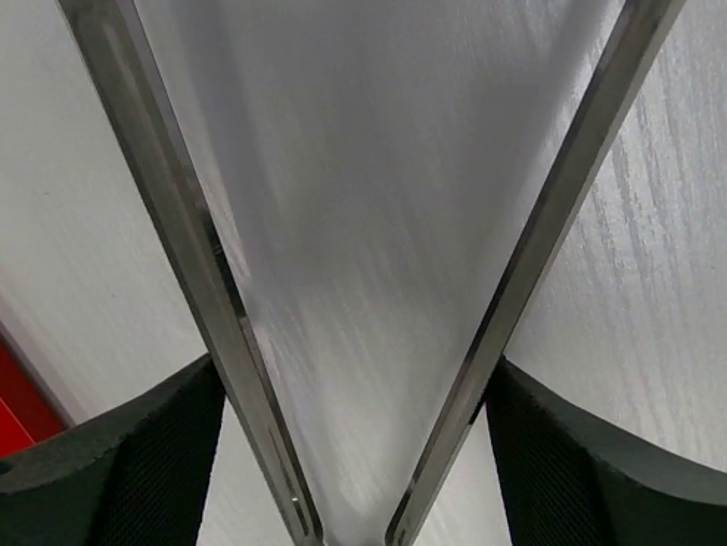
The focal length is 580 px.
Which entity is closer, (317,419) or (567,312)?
(567,312)

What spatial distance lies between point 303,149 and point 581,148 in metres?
0.062

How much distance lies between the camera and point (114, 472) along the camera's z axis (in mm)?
84

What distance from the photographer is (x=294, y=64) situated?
125 millimetres

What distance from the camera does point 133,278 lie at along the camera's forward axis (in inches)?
6.12

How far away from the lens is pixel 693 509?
0.058 meters

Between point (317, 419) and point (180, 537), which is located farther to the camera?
point (317, 419)

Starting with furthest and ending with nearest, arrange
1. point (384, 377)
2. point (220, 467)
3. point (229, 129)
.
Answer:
point (220, 467)
point (384, 377)
point (229, 129)

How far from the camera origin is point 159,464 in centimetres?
10.2

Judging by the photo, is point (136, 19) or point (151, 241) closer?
point (136, 19)

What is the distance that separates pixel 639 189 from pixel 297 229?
0.262ft

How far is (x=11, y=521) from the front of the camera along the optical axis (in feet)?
0.195

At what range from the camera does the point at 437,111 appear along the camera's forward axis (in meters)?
0.127

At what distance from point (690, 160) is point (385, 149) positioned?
6.7 centimetres

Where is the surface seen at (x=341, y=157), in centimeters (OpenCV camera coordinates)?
(-0.5, -2.6, 13.4)

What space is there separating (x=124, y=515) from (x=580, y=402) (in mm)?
121

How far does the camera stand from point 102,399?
0.177 metres

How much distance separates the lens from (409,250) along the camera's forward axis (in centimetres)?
14.3

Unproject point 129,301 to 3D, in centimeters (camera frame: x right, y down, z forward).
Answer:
(-6.5, 0.8, 15.9)

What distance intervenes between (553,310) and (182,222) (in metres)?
0.095

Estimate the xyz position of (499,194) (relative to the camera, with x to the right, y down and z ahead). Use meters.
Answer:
(0.031, -0.018, 0.134)

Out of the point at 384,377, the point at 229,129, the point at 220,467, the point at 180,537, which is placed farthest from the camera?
the point at 220,467

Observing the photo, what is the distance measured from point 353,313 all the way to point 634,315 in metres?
0.072
